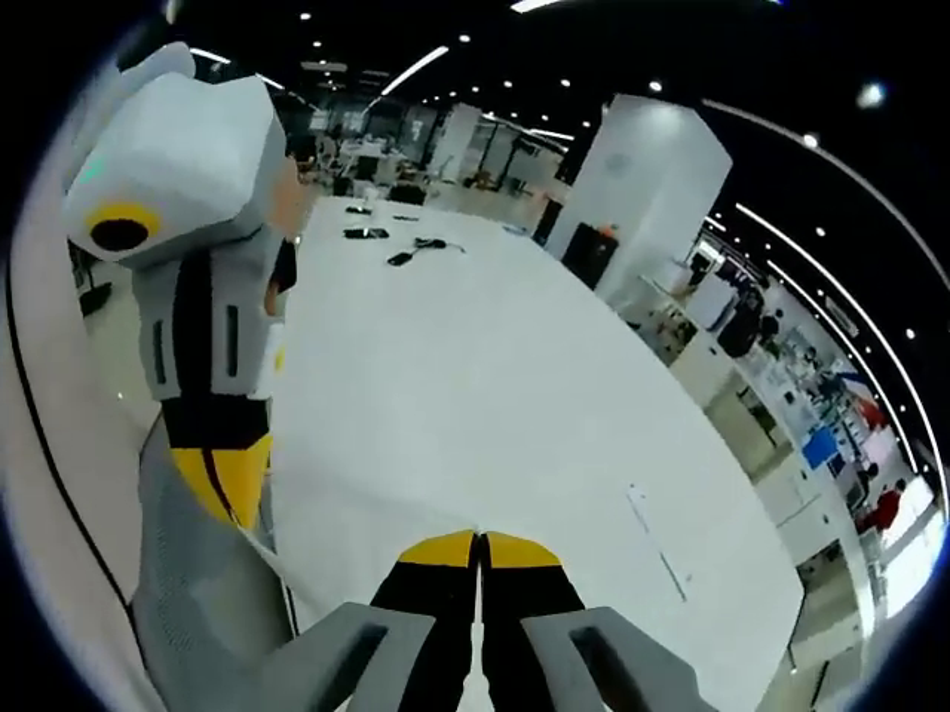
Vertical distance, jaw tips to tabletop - 10.6 inches
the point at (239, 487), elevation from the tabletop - 10.1 inches
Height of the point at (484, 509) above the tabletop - 0.0 inches
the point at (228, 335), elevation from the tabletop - 12.3 inches
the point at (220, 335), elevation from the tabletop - 12.3 inches
